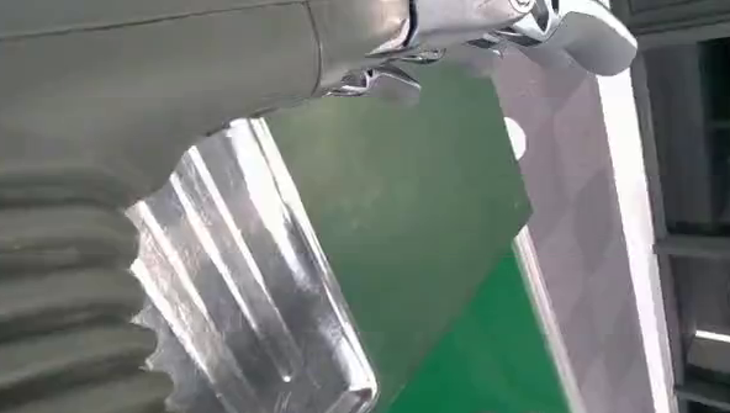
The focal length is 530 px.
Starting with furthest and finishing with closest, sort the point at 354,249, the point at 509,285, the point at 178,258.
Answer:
the point at 509,285 > the point at 354,249 > the point at 178,258

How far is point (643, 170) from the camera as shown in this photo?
2254 millimetres

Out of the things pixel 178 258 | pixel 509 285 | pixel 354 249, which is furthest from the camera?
pixel 509 285

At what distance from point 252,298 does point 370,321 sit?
0.587 ft

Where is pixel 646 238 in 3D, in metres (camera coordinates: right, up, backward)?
(1.308, -0.148, -2.327)

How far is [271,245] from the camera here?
36.3 cm

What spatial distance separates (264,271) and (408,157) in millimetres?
231

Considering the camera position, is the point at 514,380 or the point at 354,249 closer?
the point at 354,249

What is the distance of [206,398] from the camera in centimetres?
33.1

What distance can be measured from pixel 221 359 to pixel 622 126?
7.509ft

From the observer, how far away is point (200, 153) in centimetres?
32.9

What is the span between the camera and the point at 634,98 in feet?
7.231

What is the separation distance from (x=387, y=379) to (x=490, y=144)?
30.9 centimetres

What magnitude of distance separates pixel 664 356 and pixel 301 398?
8.594ft

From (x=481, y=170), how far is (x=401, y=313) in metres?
0.209

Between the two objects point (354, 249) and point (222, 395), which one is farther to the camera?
point (354, 249)

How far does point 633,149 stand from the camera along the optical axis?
2.236 meters

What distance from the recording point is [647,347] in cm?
246.8

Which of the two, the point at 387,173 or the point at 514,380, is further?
the point at 514,380

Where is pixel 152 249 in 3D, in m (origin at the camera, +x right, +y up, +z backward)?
(-0.119, -0.025, -0.310)

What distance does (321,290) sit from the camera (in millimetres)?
384

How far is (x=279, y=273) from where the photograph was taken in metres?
0.367

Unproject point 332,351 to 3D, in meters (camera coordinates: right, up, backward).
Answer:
(-0.023, -0.108, -0.393)
